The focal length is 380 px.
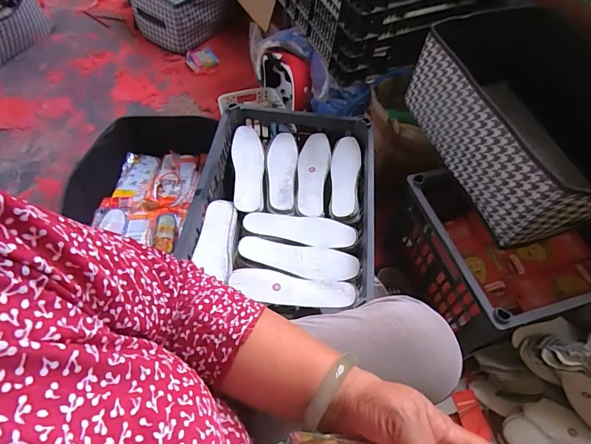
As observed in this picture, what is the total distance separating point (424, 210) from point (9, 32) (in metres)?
1.736

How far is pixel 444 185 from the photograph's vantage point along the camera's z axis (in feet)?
2.819

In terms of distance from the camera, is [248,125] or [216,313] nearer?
[216,313]

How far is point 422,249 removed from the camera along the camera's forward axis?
819mm

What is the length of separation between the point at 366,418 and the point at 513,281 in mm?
747

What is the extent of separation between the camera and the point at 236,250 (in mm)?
732

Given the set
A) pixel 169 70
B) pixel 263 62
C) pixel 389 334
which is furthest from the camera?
pixel 169 70

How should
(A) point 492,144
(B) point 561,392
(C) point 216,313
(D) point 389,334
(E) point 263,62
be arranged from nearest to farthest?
(C) point 216,313
(D) point 389,334
(A) point 492,144
(B) point 561,392
(E) point 263,62

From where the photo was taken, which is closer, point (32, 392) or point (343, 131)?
point (32, 392)

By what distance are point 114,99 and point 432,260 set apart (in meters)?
1.197

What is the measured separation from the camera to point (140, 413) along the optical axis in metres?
0.202

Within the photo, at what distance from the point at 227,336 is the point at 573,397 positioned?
2.392 feet

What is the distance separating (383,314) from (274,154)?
0.554 m

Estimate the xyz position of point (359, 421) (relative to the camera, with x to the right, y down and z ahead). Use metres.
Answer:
(0.047, 0.147, 0.275)

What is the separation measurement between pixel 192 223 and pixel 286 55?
0.714 m

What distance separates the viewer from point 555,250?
2.990 ft

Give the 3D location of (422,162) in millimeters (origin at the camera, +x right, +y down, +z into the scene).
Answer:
(297, -138, 880)

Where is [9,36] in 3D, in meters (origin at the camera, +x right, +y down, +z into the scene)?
(-1.122, -0.724, 1.496)

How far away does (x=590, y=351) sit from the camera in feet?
2.079

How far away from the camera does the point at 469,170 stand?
28.15 inches

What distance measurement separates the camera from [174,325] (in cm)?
31.4

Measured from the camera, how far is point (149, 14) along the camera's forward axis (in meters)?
1.487

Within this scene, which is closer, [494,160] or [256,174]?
[494,160]
